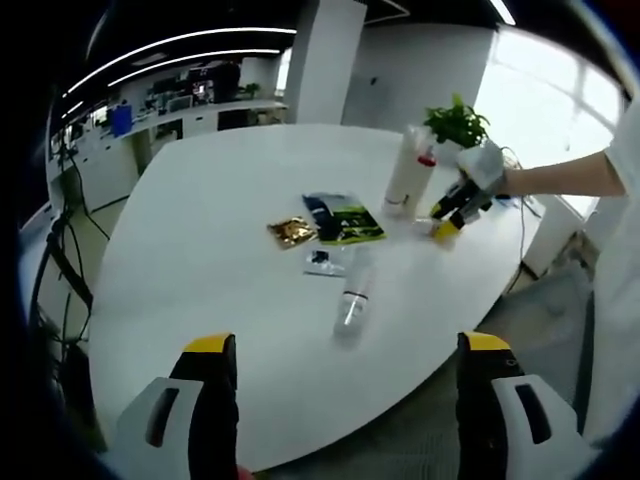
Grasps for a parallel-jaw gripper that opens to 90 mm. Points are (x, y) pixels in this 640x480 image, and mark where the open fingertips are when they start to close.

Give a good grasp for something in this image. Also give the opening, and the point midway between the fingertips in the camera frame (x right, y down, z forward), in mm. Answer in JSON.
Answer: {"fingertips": [[336, 286], [374, 297]], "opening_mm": 49, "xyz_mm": [18, 56, 257]}

